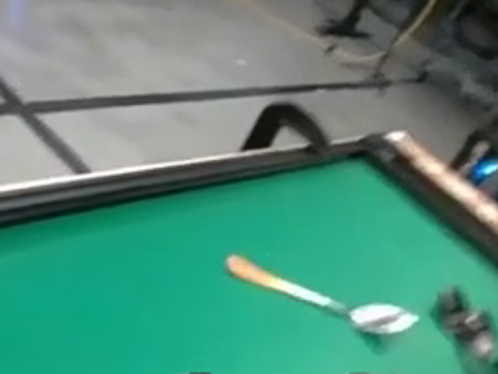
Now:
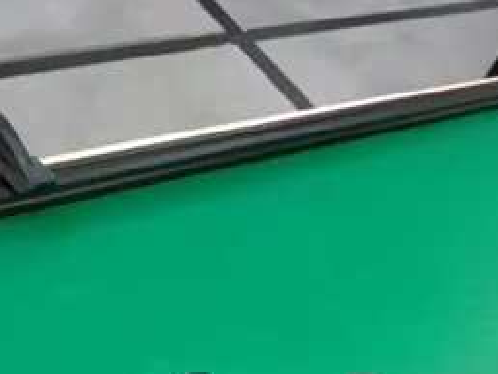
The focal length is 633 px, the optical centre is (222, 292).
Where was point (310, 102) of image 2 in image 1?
[89, 170]
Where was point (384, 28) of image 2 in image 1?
[163, 108]
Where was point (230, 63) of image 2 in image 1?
[9, 133]
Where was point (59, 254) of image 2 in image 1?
out of view
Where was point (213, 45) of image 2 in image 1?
out of view
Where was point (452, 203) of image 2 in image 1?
[203, 264]
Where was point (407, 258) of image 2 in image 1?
[161, 316]
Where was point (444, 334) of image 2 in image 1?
out of view
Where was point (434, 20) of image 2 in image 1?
[208, 103]
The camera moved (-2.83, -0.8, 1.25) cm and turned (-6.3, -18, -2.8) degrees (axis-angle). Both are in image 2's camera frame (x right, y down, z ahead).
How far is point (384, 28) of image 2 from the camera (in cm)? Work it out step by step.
Same point in image 1: (163, 108)
Lens distortion: small
Without the rotation = (163, 108) rotated by (6.3, 18, 2.8) degrees = (378, 26)
Parallax in x = 378 - 384 = -6 px, too small to triangulate
Estimated depth ~ 239.1 cm
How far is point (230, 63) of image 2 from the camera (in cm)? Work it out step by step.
Same point in image 1: (9, 133)
Lens distortion: small
Without the rotation = (9, 133) rotated by (6.3, 18, 2.8) degrees = (221, 61)
Parallax in x = 221 - 230 = -9 px, too small to triangulate
Estimated depth ~ 201.9 cm
